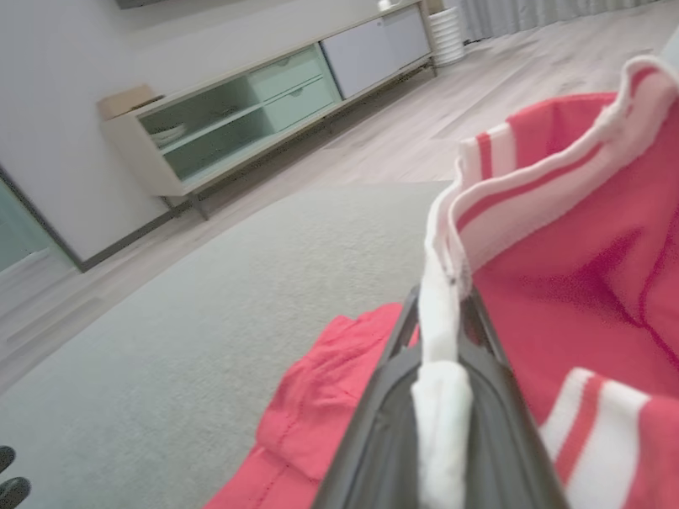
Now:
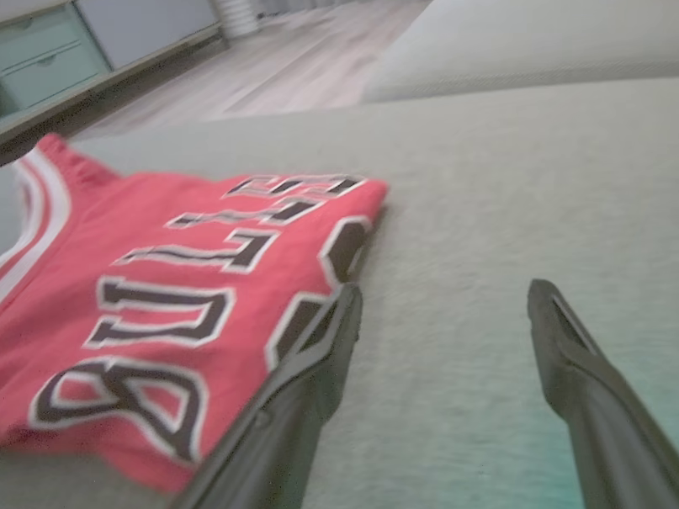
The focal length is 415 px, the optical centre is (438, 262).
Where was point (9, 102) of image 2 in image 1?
[267, 126]
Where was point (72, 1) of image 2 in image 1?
[319, 41]
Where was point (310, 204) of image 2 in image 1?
out of view
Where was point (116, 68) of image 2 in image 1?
[346, 97]
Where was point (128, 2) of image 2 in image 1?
[361, 39]
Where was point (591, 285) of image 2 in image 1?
out of view
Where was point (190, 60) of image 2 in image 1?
[403, 88]
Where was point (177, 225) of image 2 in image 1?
hidden
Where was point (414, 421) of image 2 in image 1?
out of view
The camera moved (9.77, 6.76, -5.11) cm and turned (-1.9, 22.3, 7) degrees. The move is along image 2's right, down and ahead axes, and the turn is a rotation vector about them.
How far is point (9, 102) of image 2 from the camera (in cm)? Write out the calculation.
Match in image 1: (267, 126)
Lens distortion: too large to triangulate
Depth ≈ 157.8 cm
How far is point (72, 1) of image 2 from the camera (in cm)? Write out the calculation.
Match in image 1: (319, 41)
Lens distortion: too large to triangulate
Depth ≈ 173.9 cm
